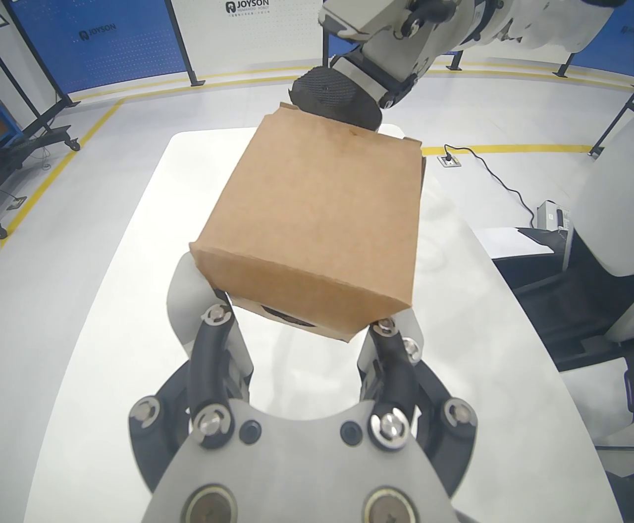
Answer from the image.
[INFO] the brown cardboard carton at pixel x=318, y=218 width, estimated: 3.0 inches
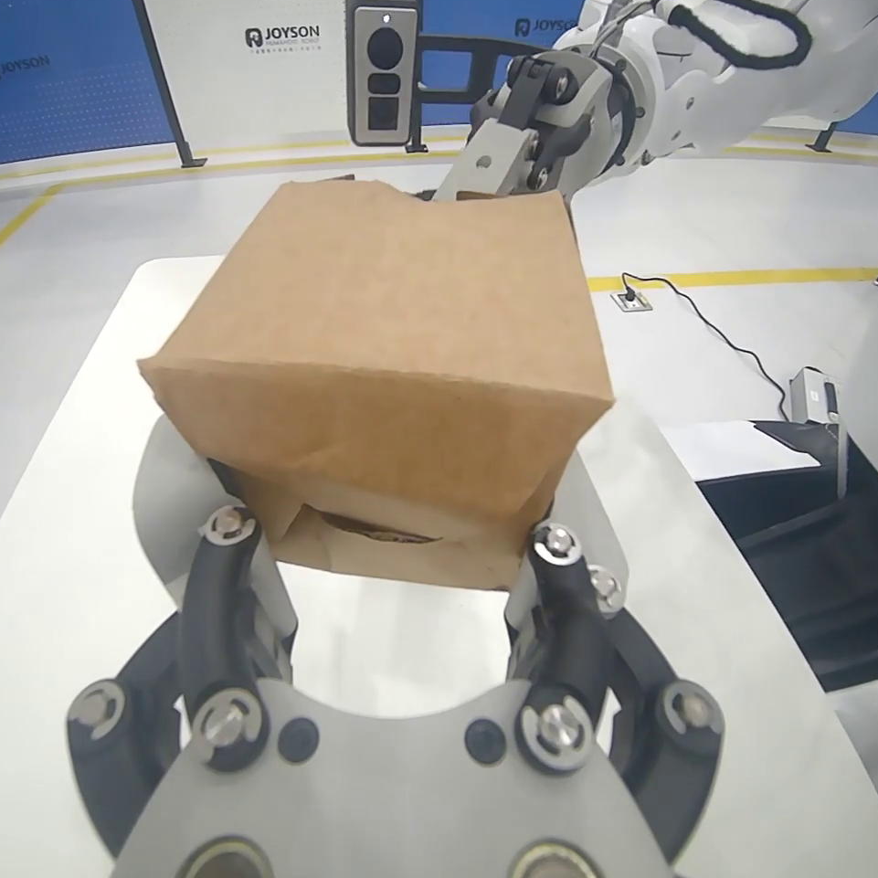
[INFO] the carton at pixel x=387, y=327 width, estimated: 3.2 inches
